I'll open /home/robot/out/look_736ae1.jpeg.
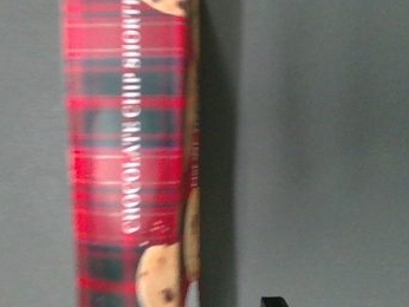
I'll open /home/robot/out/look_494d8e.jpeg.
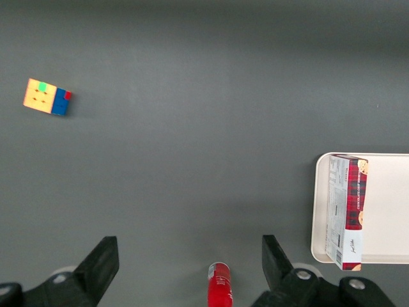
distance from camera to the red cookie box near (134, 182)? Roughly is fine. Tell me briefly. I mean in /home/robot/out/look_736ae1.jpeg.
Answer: It's 153mm away.
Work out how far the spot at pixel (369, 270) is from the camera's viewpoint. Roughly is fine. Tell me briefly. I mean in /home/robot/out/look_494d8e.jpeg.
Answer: 610mm from the camera.
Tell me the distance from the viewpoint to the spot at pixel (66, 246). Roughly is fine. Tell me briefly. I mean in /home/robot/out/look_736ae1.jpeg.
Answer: About 241mm from the camera.
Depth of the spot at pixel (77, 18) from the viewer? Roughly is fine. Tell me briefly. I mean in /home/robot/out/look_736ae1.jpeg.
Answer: Approximately 148mm.
